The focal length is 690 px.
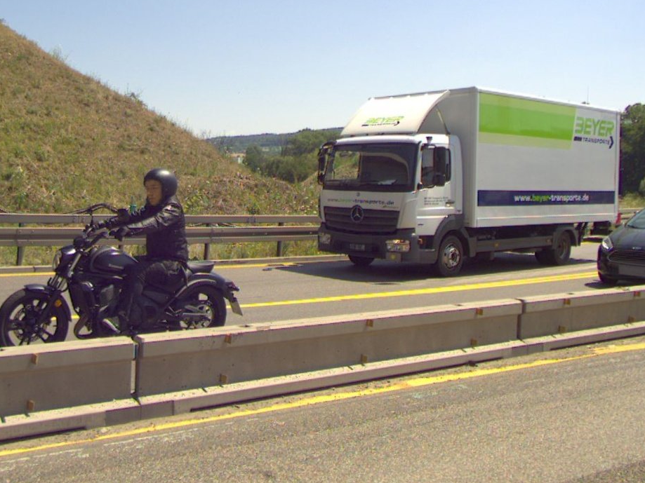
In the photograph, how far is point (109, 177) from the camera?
758 inches

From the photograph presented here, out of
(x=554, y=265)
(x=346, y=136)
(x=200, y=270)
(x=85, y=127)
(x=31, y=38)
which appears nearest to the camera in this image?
(x=200, y=270)

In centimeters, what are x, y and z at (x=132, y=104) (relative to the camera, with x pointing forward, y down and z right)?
(2359, -470, -671)

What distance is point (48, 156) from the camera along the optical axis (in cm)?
1859

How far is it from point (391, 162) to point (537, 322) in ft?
25.6

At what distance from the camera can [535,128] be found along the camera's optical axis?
50.0 feet

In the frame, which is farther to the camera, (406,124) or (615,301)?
(406,124)

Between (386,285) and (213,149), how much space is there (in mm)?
14612

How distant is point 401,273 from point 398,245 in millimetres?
537

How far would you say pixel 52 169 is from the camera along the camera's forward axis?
1811 cm

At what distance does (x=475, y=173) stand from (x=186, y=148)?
38.6ft

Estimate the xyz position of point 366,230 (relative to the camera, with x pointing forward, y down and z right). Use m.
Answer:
(13.45, -0.21, 0.78)

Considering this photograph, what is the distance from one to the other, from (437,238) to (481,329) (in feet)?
22.1

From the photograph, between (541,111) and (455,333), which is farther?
(541,111)

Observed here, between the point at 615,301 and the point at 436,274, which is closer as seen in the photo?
the point at 615,301

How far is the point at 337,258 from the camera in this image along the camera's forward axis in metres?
14.8

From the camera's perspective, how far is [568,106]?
16337 mm

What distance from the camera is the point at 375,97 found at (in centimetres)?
1478

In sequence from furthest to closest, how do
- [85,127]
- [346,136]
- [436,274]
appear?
[85,127] > [346,136] > [436,274]

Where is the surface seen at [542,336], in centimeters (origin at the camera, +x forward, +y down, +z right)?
(726, 87, 206)

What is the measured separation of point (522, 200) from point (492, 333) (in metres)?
8.77

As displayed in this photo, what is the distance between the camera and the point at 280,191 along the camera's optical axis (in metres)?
22.2

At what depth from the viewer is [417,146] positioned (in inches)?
570
